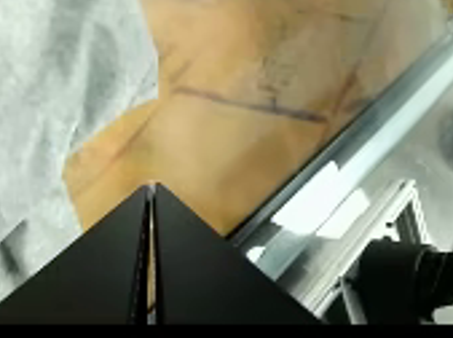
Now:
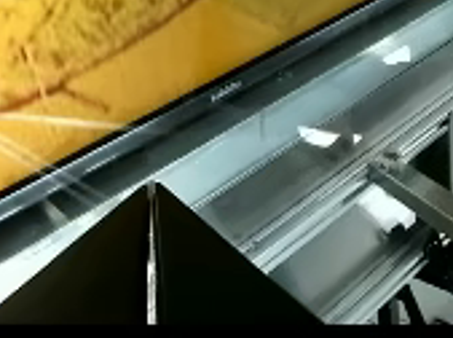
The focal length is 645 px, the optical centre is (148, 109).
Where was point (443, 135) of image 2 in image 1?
[338, 296]
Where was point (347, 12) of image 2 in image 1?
[244, 223]
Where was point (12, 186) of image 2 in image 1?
out of view
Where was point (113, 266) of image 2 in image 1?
on the gripper
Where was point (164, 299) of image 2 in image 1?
on the gripper
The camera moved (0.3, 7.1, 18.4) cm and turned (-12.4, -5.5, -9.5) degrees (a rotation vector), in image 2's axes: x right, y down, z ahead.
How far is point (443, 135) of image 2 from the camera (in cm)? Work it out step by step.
Same point in image 1: (338, 296)
Lens distortion: small
With the camera's turn undone = (338, 296) rotated by (12.4, 5.5, 9.5) degrees = (375, 188)
Disparity in x = 375 - 443 = -68 px
Pixels from centre = 375 - 148 = 227 px
Depth = (focal length · move right - pixels from centre · move ahead) / disparity = (645 · 0.3 - 227 · 18.4) / (-68) = (193.5 - 4176.8) / (-68) = -3983.3 / (-68) = 58.6 cm
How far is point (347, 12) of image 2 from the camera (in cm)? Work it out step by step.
Same point in image 1: (244, 223)
Lens distortion: small
With the camera's turn undone = (244, 223) rotated by (12.4, 5.5, 9.5) degrees = (297, 103)
Disparity in y = 103 - 12 = 91 px
Pixels from centre = 103 - 109 = -6 px
Depth = (focal length · move down - pixels from centre · move ahead) / disparity = (645 · 7.1 - (-6) · 18.4) / 91 = (4579.5 - (-110.4)) / 91 = 4689.9 / 91 = 51.5 cm
